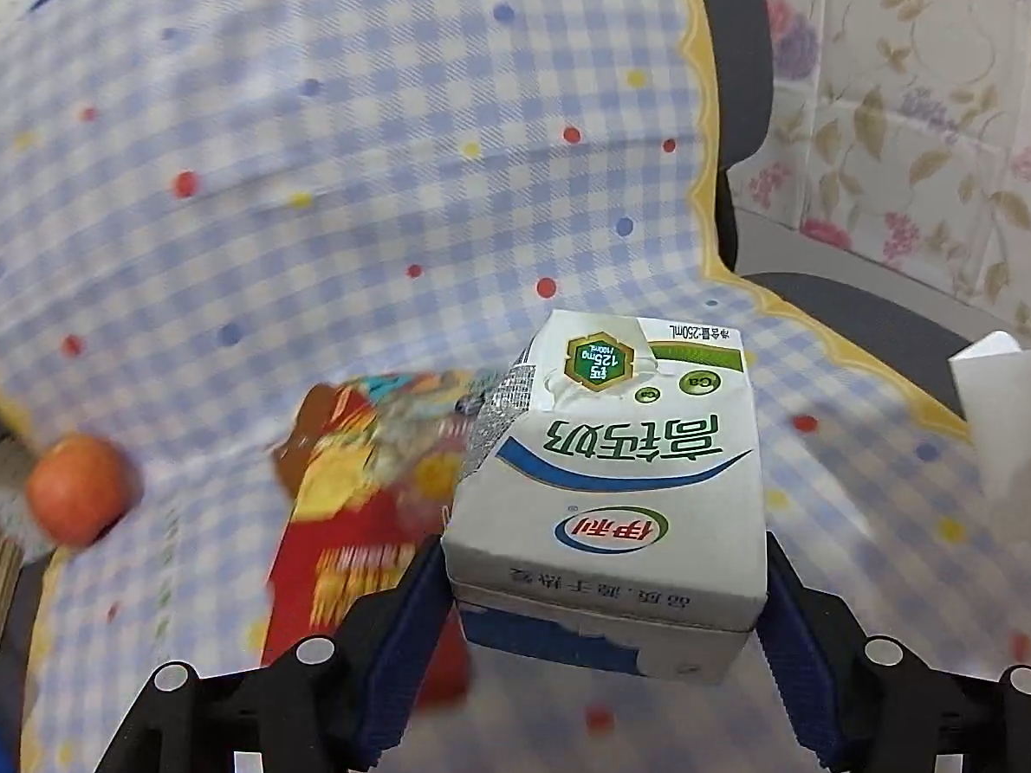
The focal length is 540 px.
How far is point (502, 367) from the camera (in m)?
0.34
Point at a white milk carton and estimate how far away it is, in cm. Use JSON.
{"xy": [603, 537], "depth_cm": 10.0}
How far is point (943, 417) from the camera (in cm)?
27.2
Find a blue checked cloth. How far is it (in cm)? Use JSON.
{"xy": [281, 157], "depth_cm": 24.2}
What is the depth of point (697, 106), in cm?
36.2
